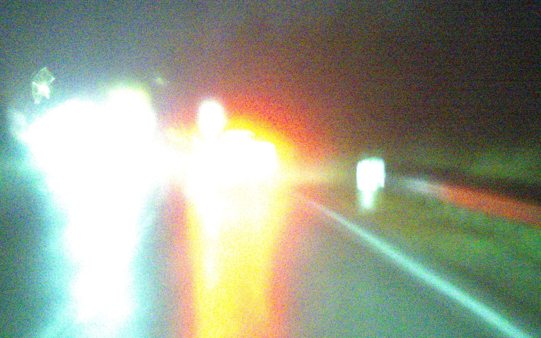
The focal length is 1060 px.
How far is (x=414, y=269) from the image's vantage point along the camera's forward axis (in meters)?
13.1

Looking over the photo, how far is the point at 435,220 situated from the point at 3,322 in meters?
11.9

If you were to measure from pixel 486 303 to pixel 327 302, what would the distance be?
151cm

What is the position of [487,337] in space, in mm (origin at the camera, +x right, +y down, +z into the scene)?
(1730, 1337, 8427)

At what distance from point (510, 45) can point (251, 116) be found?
47441mm

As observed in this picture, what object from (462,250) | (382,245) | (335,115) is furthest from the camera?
(335,115)

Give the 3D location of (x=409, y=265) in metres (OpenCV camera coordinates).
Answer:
(1.78, 1.23, 13.52)

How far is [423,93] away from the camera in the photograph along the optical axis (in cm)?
4160

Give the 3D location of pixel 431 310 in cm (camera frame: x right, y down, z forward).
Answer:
(147, 129, 969)

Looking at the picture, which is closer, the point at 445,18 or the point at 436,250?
the point at 436,250

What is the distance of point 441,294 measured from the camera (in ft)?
35.5

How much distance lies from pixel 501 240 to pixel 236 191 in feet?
40.8

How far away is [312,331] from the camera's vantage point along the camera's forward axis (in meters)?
8.45

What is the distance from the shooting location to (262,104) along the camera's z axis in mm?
78439

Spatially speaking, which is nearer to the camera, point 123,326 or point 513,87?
point 123,326

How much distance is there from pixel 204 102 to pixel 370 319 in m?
69.5

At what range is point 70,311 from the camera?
375 inches

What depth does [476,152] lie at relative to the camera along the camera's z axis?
35.3m

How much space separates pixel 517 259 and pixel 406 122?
2966 cm

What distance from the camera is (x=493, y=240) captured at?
16.0 metres

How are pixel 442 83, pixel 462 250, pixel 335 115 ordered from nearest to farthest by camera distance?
pixel 462 250, pixel 442 83, pixel 335 115

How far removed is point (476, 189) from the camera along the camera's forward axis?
1073 inches
